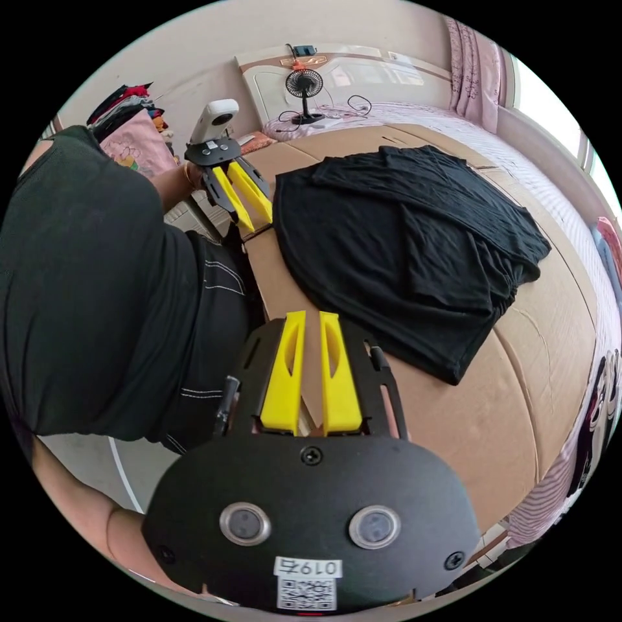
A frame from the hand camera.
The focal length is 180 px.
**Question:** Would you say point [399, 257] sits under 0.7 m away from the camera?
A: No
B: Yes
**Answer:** B

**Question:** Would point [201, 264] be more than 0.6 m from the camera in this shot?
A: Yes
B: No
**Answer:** B

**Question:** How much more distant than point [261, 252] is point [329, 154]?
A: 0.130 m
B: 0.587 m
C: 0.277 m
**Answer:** A

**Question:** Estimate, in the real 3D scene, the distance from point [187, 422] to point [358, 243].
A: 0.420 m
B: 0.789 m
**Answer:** A

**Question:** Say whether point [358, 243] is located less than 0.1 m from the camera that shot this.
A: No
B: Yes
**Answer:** A

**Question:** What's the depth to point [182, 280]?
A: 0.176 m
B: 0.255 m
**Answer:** B

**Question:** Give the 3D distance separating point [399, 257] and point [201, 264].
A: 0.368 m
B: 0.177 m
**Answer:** A

